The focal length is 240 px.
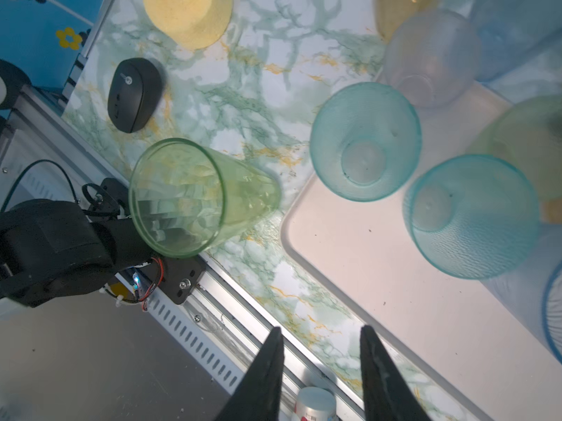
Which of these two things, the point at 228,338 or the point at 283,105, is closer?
the point at 283,105

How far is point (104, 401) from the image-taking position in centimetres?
43.7

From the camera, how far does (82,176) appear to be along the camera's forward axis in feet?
1.386

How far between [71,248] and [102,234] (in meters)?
0.042

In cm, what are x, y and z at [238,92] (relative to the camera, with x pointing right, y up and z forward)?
(-5.3, 14.7, 32.2)

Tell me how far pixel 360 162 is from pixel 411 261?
0.523ft

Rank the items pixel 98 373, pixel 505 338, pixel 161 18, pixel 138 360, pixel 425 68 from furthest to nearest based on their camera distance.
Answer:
pixel 98 373
pixel 138 360
pixel 161 18
pixel 505 338
pixel 425 68

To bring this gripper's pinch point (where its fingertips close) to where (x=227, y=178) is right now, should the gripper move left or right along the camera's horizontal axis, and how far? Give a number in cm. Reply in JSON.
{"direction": "left", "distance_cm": 5.3}

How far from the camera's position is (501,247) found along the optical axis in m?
0.134

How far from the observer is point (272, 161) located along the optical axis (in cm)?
31.2

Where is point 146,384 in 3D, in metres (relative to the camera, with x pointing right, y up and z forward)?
(-0.197, -0.246, 0.406)

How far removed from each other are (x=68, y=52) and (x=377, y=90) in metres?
0.548

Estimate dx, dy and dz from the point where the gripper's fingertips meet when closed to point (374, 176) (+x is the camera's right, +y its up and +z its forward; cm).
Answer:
(5.2, 7.1, 6.5)

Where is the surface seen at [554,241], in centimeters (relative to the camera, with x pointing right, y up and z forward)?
(16.4, -1.8, 11.7)

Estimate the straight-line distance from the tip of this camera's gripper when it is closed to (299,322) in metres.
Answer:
0.238

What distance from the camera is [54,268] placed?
0.831 feet

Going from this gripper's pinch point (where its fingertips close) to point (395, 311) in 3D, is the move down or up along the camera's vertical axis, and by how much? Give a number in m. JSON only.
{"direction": "down", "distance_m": 0.065}

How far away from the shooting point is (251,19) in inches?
12.12

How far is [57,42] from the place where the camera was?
1.467 feet

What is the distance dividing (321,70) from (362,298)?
0.267 m

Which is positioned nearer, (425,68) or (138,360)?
(425,68)

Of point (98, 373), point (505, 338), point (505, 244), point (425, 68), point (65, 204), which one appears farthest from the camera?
point (98, 373)

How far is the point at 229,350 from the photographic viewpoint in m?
0.354

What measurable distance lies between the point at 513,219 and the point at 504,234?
0.011 meters

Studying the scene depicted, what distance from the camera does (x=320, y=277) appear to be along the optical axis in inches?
11.47

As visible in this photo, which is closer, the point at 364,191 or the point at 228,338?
the point at 364,191

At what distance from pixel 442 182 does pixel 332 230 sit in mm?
155
